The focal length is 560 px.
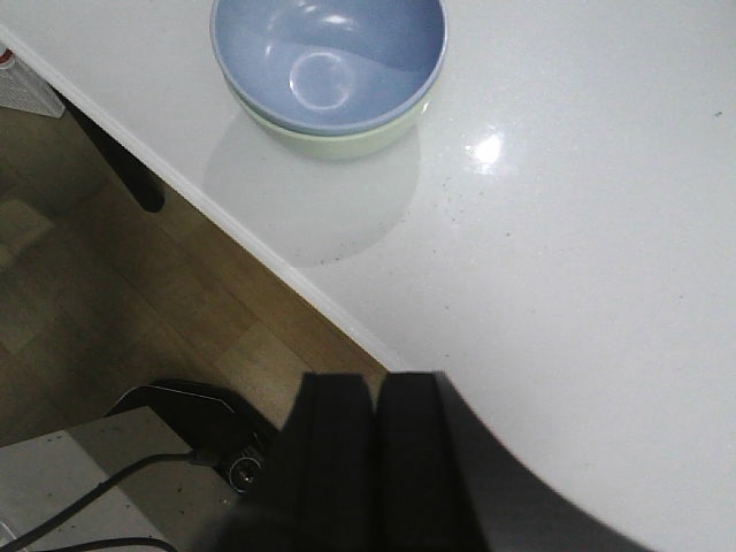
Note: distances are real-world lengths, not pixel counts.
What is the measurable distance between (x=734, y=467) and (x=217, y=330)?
0.976 m

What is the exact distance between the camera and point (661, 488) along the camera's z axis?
0.299 metres

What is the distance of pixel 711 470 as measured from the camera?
11.87 inches

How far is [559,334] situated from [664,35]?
240mm

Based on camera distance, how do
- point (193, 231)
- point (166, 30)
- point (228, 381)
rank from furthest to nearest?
point (193, 231)
point (228, 381)
point (166, 30)

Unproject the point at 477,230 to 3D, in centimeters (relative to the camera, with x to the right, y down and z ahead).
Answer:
(7.1, -2.0, 35.6)

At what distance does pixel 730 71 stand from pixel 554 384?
0.259 m

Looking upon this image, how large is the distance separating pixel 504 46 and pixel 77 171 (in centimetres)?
115.6

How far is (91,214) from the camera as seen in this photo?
1.250m

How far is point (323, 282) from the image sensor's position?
13.67 inches

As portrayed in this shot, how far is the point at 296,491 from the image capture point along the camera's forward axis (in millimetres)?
77

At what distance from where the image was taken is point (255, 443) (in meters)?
0.964

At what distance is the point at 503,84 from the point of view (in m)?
0.396

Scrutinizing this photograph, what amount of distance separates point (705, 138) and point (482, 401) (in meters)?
0.231

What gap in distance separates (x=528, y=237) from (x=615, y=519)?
162mm

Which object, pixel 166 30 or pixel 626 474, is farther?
pixel 166 30

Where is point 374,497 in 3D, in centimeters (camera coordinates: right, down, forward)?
(0.1, 3.4, 8.2)

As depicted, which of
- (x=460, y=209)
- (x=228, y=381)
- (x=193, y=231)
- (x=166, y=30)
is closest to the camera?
(x=460, y=209)

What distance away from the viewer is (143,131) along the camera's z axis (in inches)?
15.40

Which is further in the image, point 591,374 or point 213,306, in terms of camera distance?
point 213,306

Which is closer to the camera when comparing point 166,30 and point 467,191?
point 467,191

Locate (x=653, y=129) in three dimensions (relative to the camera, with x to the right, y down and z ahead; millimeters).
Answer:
(192, -89, 379)

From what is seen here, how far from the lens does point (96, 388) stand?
3.657 feet
